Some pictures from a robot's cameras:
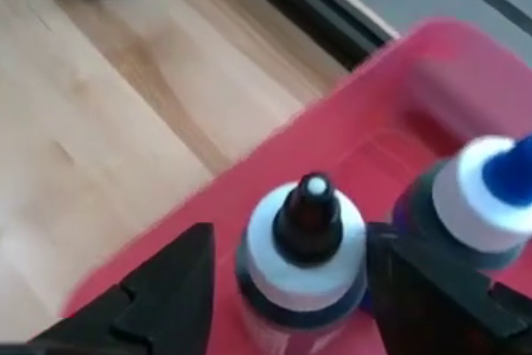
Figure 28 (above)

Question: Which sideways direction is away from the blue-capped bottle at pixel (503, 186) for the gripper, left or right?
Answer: Left.

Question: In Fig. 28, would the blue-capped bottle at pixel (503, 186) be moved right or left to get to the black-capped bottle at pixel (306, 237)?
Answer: Left.

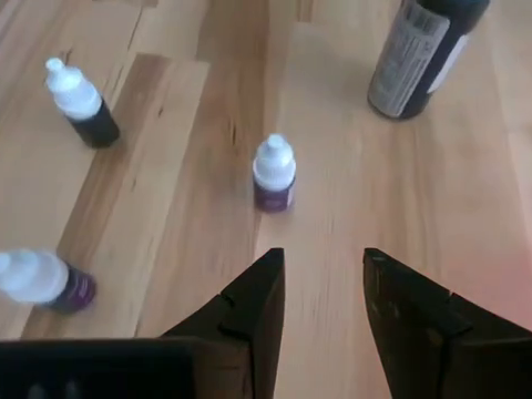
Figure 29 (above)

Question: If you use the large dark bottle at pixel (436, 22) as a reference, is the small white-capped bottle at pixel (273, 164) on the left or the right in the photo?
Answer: Left.

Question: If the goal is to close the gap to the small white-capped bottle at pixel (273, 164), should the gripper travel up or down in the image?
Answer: Up.

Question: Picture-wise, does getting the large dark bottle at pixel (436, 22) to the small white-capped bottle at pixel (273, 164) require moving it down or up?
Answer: Down.

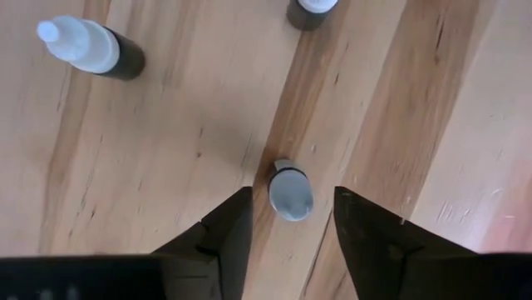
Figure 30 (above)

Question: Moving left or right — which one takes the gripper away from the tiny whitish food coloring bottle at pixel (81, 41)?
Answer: Right.

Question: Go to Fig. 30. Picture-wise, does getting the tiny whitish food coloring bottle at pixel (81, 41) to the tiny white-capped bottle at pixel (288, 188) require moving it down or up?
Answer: Down.

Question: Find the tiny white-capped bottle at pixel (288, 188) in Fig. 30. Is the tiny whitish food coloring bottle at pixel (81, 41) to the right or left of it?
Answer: Left.

